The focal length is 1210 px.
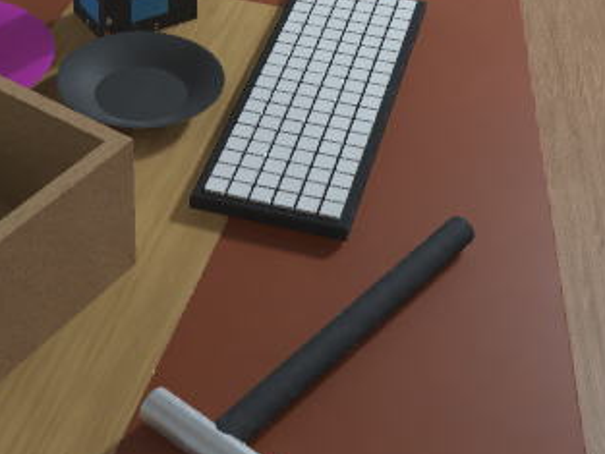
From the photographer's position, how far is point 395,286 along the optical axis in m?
0.895

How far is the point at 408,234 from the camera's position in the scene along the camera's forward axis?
977mm

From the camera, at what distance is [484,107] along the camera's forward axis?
1116 millimetres

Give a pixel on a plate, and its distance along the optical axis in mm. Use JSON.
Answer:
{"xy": [140, 80], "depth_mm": 1103}

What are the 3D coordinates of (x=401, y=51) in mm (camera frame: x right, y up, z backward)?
(90, 162, -1148)

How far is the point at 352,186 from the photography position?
99.3 centimetres

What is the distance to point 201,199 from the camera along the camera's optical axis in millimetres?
969

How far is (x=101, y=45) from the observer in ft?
3.659

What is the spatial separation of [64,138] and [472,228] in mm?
323

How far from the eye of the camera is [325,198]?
97.5cm

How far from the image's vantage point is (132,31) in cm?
113.0

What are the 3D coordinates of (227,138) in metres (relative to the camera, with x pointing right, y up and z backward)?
(-0.064, 0.075, -1.030)

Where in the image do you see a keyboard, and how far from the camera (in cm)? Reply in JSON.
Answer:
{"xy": [314, 113], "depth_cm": 106.0}
